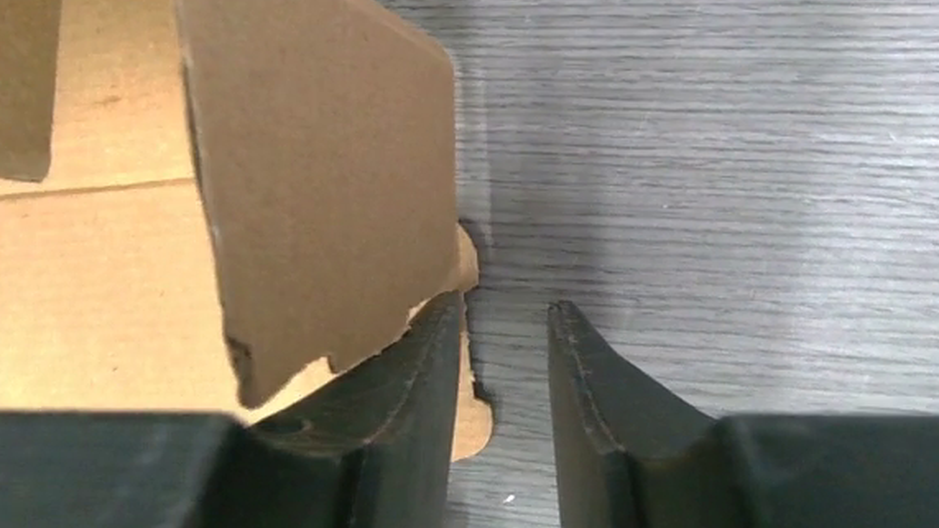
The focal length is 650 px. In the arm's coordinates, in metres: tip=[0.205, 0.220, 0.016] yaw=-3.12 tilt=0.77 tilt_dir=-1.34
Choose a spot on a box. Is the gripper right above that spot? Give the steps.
Box: pixel (221, 165)
Going straight down, the gripper lands at: (505, 312)
Gap right in the image ≈ -0.016 m
Gap up in the image ≈ 0.035 m
Image right, in the arm's axes = (cos(yaw), sin(yaw)) = (cos(-3.12), sin(-3.12)) = (-1.000, -0.022)
Image up, in the arm's axes = (-sin(yaw), cos(yaw)) = (0.022, -1.000)
Move = gap right · image right + gap up · image up = -0.016 · (-1.000, -0.022) + 0.035 · (0.022, -1.000) = (0.017, -0.035) m
Goal = tip + move = (0.205, 0.220) + (0.017, -0.035) = (0.222, 0.185) m
Length of the move = √(0.017² + (-0.035)²) = 0.039 m
Lined up (within 0.02 m)? 0.039 ≥ 0.02, so no
